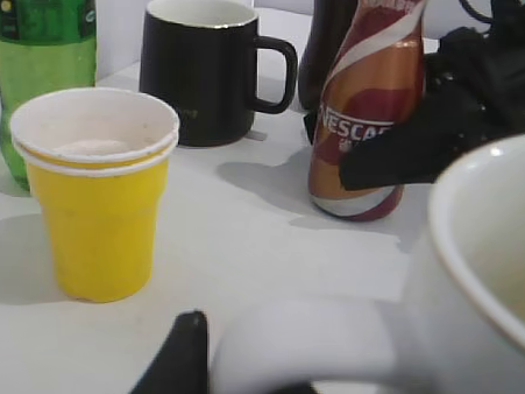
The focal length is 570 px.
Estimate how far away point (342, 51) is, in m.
0.314
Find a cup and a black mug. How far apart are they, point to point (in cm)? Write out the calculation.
Cup: pixel (97, 146), depth ≈ 28.3 cm
Black mug: pixel (203, 43), depth ≈ 37.5 cm
Gap across the image ≈ 9.2 cm
Depth gap = 37.5 - 28.3 = 9.2 cm
Straight-line distance = sqrt(gap across the image^2 + depth gap^2) = sqrt(9.2^2 + 9.2^2) = 13.0 cm
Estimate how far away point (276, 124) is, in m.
0.454
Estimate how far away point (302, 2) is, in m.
0.740
